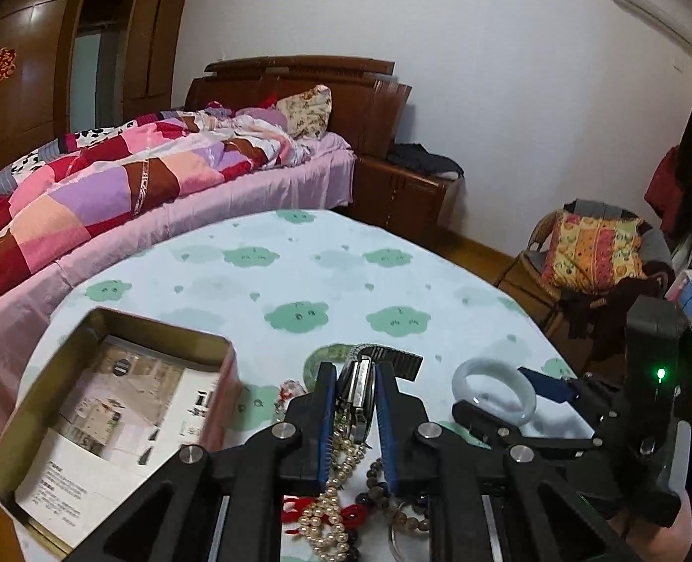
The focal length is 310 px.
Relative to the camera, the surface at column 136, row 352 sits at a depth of 23 cm.
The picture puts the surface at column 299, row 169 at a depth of 131 cm.
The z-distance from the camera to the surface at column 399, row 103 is 154 cm.
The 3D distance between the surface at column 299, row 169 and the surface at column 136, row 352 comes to 123 cm.
